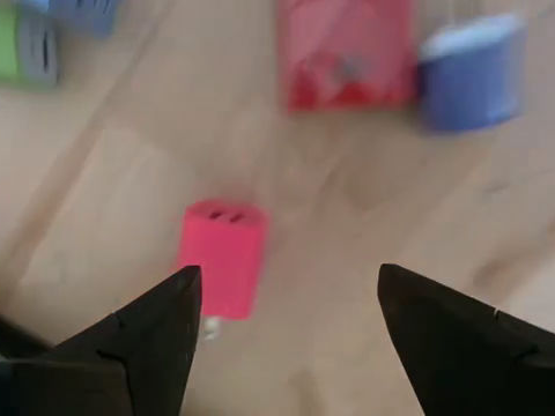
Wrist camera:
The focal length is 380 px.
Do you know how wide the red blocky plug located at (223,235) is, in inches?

1.3

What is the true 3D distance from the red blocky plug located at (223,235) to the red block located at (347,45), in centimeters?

8.3

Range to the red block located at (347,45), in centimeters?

13.2

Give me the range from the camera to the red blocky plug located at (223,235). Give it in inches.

5.8

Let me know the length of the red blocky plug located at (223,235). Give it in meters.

0.048

